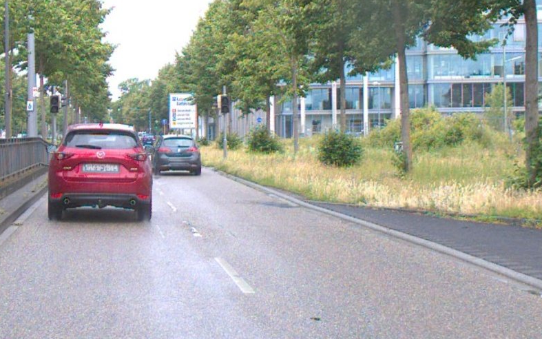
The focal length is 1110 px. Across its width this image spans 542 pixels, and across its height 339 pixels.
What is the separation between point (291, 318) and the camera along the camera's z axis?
30.7ft

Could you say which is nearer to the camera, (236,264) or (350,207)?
(236,264)

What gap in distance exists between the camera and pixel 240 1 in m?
63.1

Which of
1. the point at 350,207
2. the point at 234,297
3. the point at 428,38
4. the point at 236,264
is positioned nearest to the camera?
the point at 234,297

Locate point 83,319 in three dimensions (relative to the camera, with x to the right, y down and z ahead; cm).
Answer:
(-155, 119, 918)

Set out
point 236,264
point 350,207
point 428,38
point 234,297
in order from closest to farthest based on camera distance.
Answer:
point 234,297 → point 236,264 → point 350,207 → point 428,38

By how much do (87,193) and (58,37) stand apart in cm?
3246

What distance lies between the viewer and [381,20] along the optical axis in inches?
1338

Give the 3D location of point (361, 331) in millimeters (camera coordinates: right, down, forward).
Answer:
(696, 1206, 8861)

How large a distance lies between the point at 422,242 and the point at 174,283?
5.30m

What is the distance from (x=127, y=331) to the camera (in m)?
8.69

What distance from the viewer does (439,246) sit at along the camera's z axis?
50.2ft

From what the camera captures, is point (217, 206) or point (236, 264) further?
point (217, 206)

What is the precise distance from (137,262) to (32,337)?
15.8ft

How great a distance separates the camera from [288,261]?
13590mm

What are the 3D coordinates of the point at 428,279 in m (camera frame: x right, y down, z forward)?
(1.67, 1.12, 12.20)

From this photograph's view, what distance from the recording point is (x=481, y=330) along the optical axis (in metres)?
9.14

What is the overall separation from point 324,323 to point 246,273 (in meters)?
3.31

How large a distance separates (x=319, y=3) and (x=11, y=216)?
20.1 metres

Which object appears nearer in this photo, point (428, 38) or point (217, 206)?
point (217, 206)

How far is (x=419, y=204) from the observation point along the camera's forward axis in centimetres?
2157

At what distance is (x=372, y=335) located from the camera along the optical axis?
869 cm

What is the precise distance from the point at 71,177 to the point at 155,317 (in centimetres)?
924
